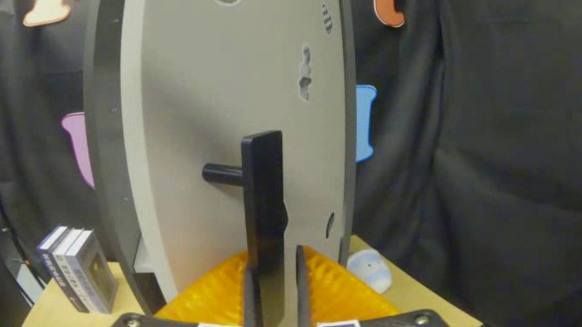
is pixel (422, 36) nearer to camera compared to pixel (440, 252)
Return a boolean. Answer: True
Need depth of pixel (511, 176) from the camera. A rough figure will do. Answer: 33 inches.
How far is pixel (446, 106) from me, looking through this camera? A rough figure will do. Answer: 43 inches.
